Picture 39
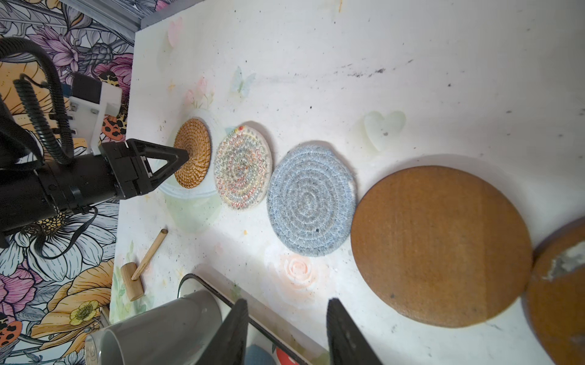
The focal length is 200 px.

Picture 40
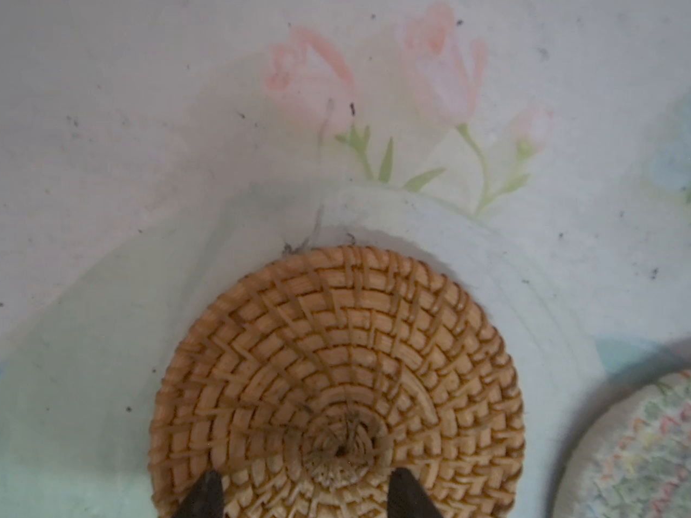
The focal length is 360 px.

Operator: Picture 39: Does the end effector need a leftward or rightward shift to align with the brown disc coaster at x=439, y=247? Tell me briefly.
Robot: The brown disc coaster at x=439, y=247? right.
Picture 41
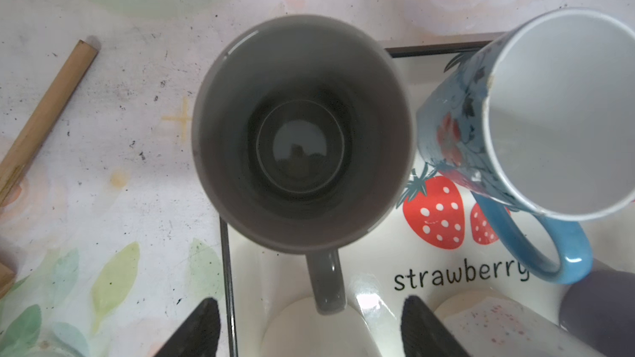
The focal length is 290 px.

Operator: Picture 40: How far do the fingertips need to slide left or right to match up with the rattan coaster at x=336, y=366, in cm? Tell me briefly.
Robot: My estimate is 0.9cm to the right.
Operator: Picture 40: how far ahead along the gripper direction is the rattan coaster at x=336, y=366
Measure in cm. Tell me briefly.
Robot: Something like 1.8cm.
